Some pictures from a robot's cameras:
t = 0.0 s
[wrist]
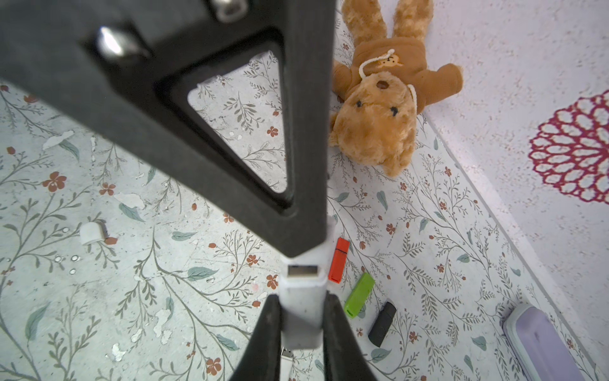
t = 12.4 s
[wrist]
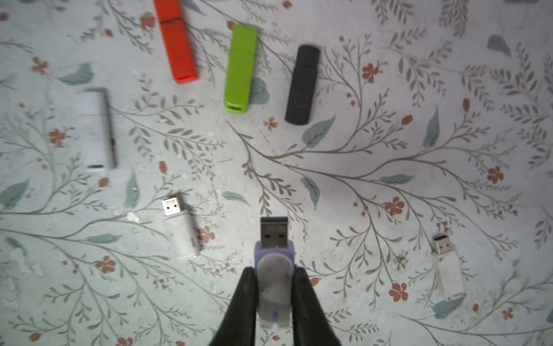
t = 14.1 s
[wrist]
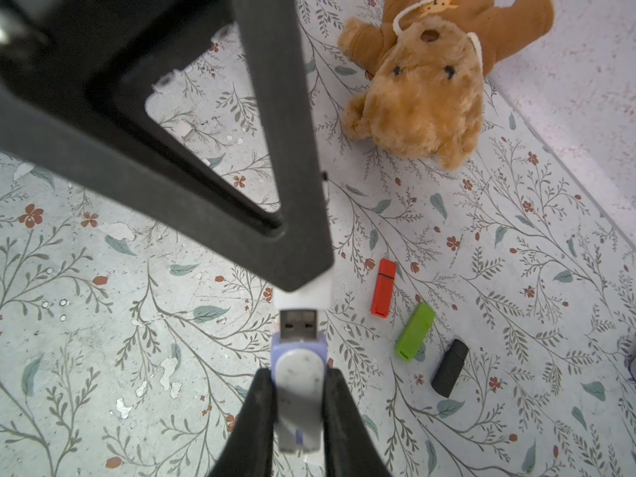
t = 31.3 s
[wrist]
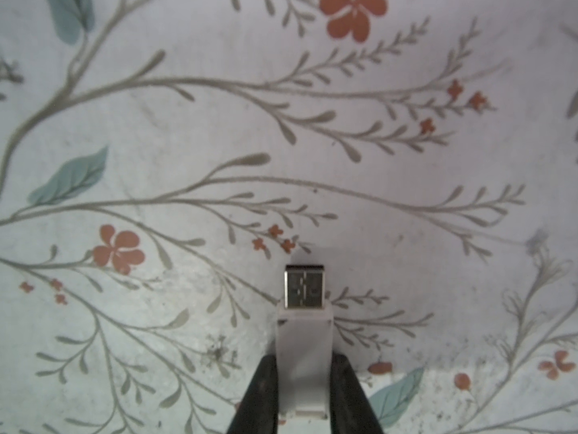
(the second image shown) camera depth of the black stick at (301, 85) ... 14.6 cm
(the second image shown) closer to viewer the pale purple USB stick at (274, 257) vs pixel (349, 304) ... the pale purple USB stick at (274, 257)
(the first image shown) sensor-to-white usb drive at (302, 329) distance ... 9.2 cm
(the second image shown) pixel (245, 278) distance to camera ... 8.4 cm
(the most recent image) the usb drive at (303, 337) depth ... 8.4 cm
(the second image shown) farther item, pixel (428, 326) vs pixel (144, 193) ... pixel (428, 326)
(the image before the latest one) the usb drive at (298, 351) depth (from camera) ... 8.5 cm
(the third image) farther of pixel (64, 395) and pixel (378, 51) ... pixel (378, 51)
